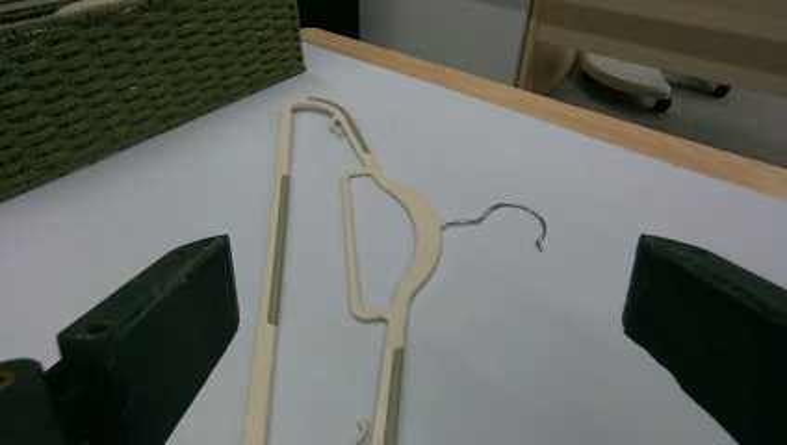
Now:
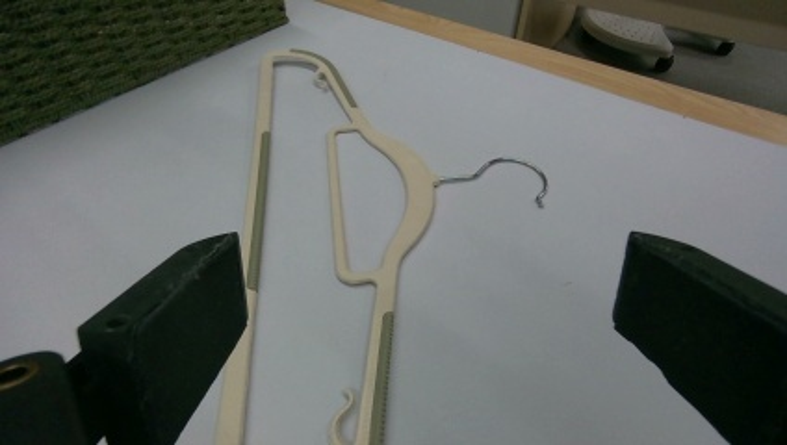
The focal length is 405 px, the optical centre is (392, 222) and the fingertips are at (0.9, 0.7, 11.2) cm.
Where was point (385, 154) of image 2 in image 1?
[395, 198]
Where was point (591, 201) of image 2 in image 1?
[587, 245]
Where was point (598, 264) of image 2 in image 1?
[596, 303]
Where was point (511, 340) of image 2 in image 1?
[515, 374]
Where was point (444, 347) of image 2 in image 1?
[451, 381]
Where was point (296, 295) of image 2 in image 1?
[312, 331]
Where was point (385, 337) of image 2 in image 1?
[396, 372]
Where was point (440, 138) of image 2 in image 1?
[447, 183]
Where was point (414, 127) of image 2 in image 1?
[423, 172]
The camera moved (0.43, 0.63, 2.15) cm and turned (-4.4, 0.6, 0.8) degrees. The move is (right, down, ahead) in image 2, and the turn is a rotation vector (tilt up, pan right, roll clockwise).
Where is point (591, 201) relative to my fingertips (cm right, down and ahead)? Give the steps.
Match in image 1: (587, 245)
Lens distortion: small
Without the rotation = (587, 245) rotated by (4.4, -0.6, -0.8) degrees = (582, 211)
Shift in y = 211 - 201 = 10 px
Pixels from centre = 211 - 222 = -11 px
Depth = (focal length · move down - pixels from centre · move ahead) / shift = (405 · 0.63 - (-11) · 2.15) / 10 = (255.15 - (-23.65)) / 10 = 278.8 / 10 = 27.9 cm
Right of the camera = (x - centre x) · depth / focal length = (591 - 392) · 27.9 / 405 = 13.7 cm
Down from the camera = (y - centre y) · depth / focal length = (201 - 222) · 27.9 / 405 = -1.4 cm
From the fingertips = (right, down, depth) - fingertips = (13.7, -1.4, 27.9) - (0.9, 0.7, 11.2) = (12.8, -2.1, 16.7) cm
Between the fingers? no
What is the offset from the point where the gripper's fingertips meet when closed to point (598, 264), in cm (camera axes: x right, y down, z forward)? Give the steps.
Match in image 1: (596, 303)
Lens distortion: small
Without the rotation = (596, 303) rotated by (4.4, -0.6, -0.8) degrees = (589, 268)
Shift in x = 589 - 598 = -9 px, too small to triangulate
Depth ≈ 23.7 cm
Right of the camera = (x - centre x) · depth / focal length = (598 - 392) · 23.7 / 405 = 12.1 cm
Down from the camera = (y - centre y) · depth / focal length = (264 - 222) · 23.7 / 405 = 2.5 cm
From the fingertips = (right, down, depth) - fingertips = (12.1, 2.5, 23.7) - (0.9, 0.7, 11.2) = (11.2, 1.8, 12.5) cm
Between the fingers? no
